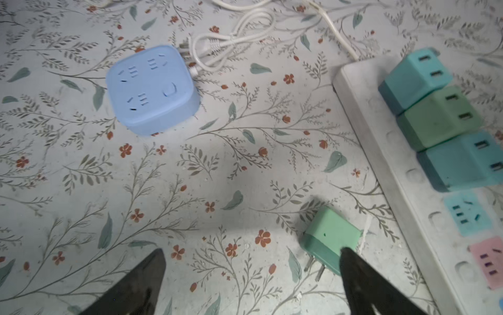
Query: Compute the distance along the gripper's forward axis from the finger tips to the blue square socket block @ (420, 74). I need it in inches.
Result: 4
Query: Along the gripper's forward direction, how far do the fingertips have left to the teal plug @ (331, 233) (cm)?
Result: 6
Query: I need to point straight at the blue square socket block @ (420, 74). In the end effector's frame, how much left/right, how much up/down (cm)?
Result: 16 right, then 8 up
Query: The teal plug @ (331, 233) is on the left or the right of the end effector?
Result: right
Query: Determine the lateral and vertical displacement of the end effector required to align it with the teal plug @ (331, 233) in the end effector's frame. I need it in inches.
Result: 3 right, then 2 down
